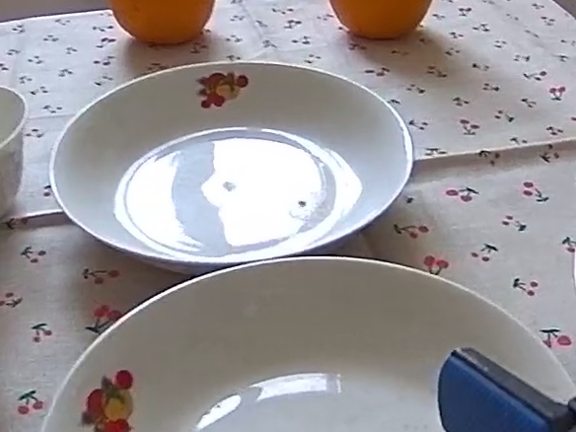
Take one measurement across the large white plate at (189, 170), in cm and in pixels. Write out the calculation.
Physical size ~ 18.2 cm
Edges: (55, 194), (406, 129)
Size in the image = sqrt((406 - 55)**2 + (194 - 129)**2) = 357 px
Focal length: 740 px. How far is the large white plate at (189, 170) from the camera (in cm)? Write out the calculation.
Depth = focal length * physical size / size in the image = 740 * 18.2 / 357 = 37.7 cm
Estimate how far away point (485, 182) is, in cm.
38.5
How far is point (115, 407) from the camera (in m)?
0.255
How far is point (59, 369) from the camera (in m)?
0.296
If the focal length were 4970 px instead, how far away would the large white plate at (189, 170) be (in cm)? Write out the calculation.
Depth = focal length * physical size / size in the image = 4970 * 18.2 / 357 = 253.4 cm
